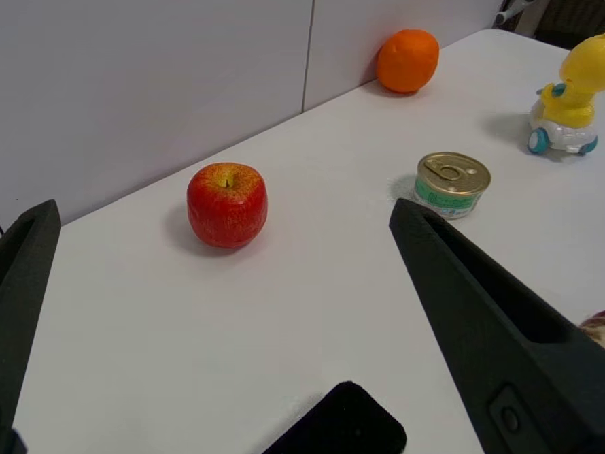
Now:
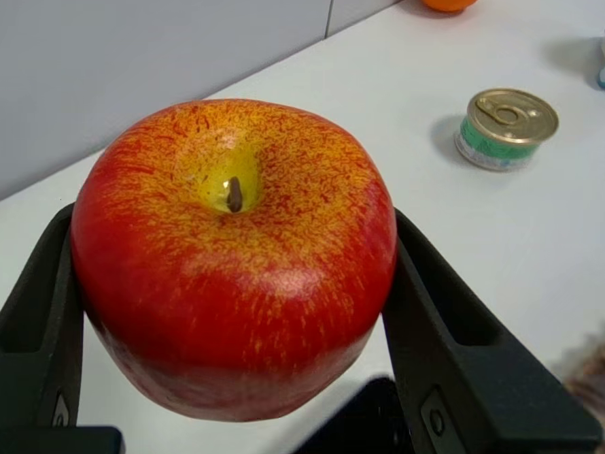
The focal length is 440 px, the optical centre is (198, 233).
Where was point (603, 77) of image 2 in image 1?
[531, 144]
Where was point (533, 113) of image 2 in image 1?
[471, 171]
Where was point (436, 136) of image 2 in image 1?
[395, 191]
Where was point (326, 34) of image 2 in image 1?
[302, 110]
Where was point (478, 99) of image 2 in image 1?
[426, 160]
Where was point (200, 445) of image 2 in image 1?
[191, 449]
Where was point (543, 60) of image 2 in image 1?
[484, 131]
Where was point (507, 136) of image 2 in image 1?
[450, 189]
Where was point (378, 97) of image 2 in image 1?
[347, 160]
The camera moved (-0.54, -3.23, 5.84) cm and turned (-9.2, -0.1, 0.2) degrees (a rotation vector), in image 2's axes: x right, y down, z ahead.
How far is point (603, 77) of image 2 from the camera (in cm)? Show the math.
In image 1: (531, 144)
Lens distortion: small
With the camera's turn undone = (531, 144) rotated by (9.2, 0.1, -0.2) degrees = (548, 66)
Disparity in x = 548 - 603 = -55 px
Pixels from centre = 548 - 198 = 350 px
Depth = (focal length · move right - pixels from centre · move ahead) / disparity = (440 · (-0.54) - 350 · 5.84) / (-55) = (-237.6 - 2044) / (-55) = -2281.6 / (-55) = 41.5 cm
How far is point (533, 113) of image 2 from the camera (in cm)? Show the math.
In image 1: (471, 171)
Lens distortion: small
With the camera's turn undone = (471, 171) rotated by (9.2, 0.1, -0.2) degrees = (482, 95)
Disparity in x = 482 - 533 = -51 px
Pixels from centre = 482 - 198 = 284 px
Depth = (focal length · move right - pixels from centre · move ahead) / disparity = (440 · (-0.54) - 284 · 5.84) / (-51) = (-237.6 - 1658.56) / (-51) = -1896.16 / (-51) = 37.2 cm
